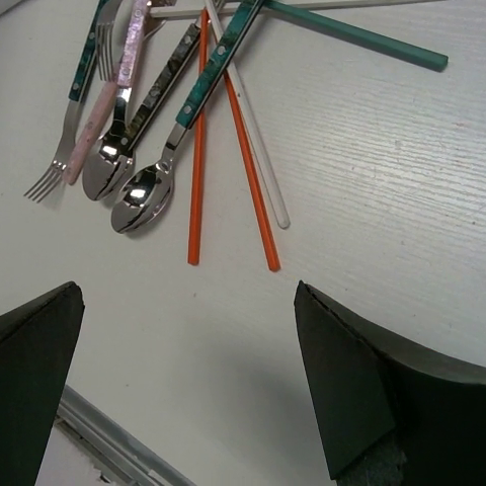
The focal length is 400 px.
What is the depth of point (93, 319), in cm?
35.3
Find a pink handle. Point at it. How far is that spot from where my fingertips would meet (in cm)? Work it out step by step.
Where the fingertips would meet: pixel (188, 293), depth ≈ 14.9 cm
Pink handle: pixel (101, 108), depth ≈ 34.1 cm
Forward = object depth - fingertip depth = 34.1 - 14.9 = 19.2 cm
Right of the fingertips ≈ -8.3 cm
Down from the fingertips ≈ -13.8 cm
Distance = √(forward² + right² + down²) = √(19.2² + (-8.3)² + (-13.8)²) = 25.1 cm
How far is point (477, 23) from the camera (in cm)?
22.2
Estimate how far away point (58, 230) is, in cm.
37.6
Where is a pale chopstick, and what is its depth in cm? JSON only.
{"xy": [275, 197], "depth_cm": 27.3}
